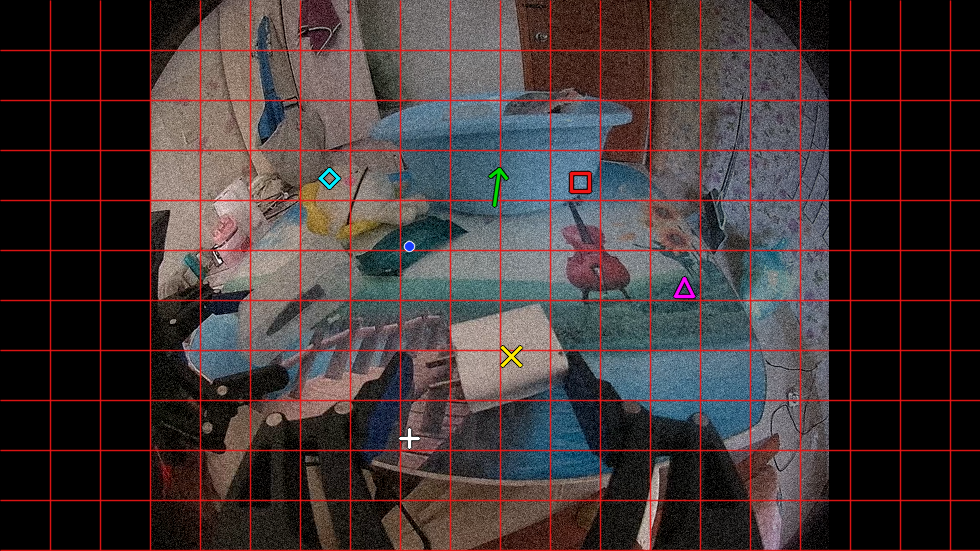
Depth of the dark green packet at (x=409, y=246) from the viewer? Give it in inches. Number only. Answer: 7.6
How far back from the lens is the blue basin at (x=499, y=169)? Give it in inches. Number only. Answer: 6.6
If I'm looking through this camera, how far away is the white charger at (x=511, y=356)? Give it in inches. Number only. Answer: 4.1
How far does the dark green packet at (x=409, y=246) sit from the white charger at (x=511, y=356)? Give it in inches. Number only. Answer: 5.0
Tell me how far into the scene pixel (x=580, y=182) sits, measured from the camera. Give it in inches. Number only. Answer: 8.0
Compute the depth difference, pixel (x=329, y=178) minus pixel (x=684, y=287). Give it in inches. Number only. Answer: 2.4
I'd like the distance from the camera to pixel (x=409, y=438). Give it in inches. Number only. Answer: 4.1
